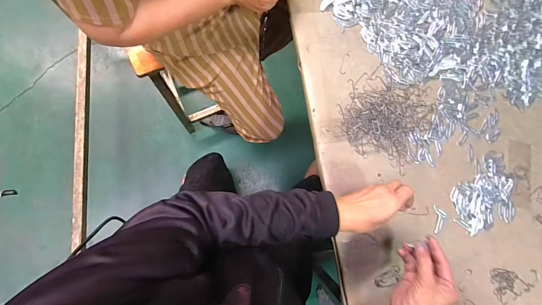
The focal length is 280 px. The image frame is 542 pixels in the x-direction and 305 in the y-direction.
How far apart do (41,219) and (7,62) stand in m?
0.733

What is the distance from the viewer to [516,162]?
0.567 meters

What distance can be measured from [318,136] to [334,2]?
0.929 feet

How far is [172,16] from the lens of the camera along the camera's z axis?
0.464 m

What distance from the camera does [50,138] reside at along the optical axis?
50.46 inches

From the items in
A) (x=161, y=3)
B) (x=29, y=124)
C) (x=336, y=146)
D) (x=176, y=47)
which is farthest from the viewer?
(x=29, y=124)

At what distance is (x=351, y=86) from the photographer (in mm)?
566

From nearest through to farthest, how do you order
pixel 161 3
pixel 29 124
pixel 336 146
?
pixel 161 3 < pixel 336 146 < pixel 29 124

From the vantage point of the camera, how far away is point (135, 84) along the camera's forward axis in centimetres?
130.2

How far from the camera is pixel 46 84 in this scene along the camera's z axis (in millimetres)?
1296

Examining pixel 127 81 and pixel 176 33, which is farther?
pixel 127 81

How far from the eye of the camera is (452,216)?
53.9cm

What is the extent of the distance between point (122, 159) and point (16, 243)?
0.566 m

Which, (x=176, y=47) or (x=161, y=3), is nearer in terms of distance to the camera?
(x=161, y=3)

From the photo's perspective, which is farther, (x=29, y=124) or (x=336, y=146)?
(x=29, y=124)

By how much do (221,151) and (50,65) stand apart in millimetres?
890

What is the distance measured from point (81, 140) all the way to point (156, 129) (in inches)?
14.80

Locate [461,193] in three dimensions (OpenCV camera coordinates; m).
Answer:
(0.363, 0.078, 0.543)

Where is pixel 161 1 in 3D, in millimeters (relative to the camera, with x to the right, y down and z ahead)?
(-174, -241, 453)

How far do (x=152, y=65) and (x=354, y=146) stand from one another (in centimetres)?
53.7

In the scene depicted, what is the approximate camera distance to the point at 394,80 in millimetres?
575

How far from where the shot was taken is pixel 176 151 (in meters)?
1.304

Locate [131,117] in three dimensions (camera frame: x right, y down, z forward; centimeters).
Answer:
(-63.0, -15.7, 128.4)
